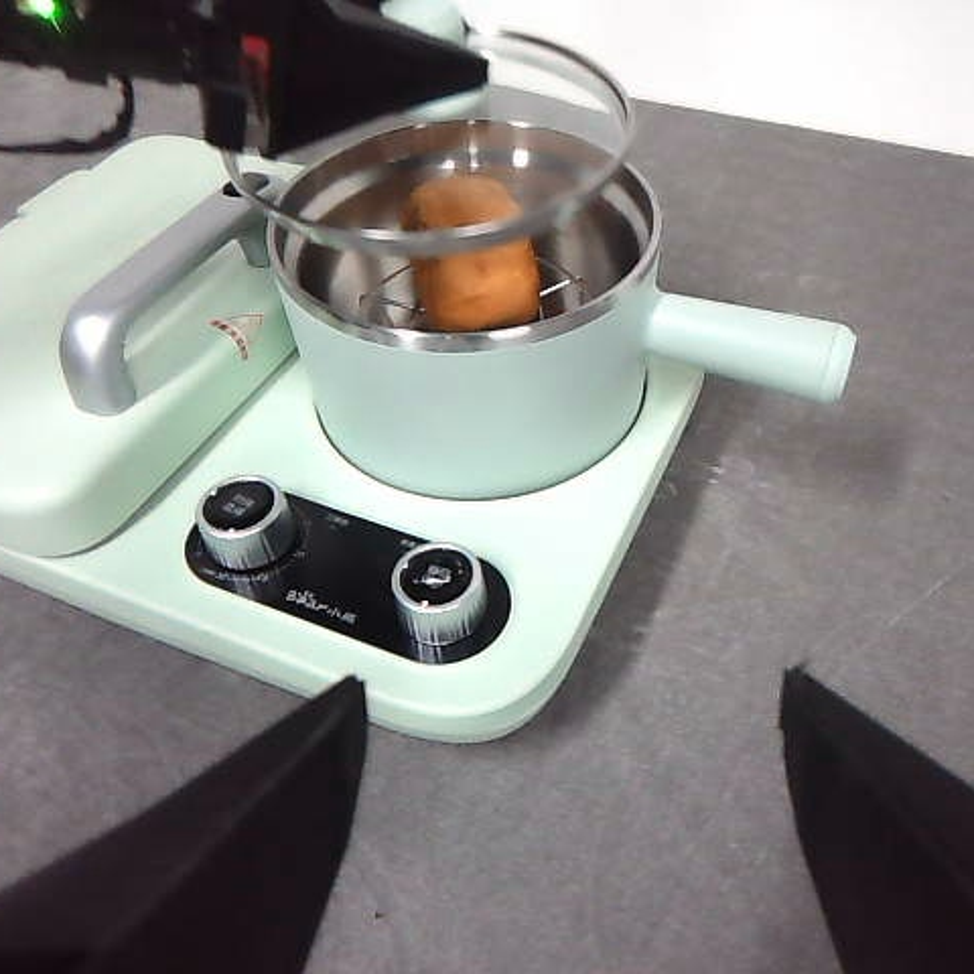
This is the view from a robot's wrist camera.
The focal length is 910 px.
The arm sets a ruler down so it separates the chrome handle at x=98, y=323 from the orange-brown potato at x=477, y=289. Which side of the ruler is the orange-brown potato at x=477, y=289 on in the image, left or right?

Right

If the orange-brown potato at x=477, y=289 is dragged toward the chrome handle at x=98, y=323, which side of the orange-brown potato at x=477, y=289 trails, left or right?

Right

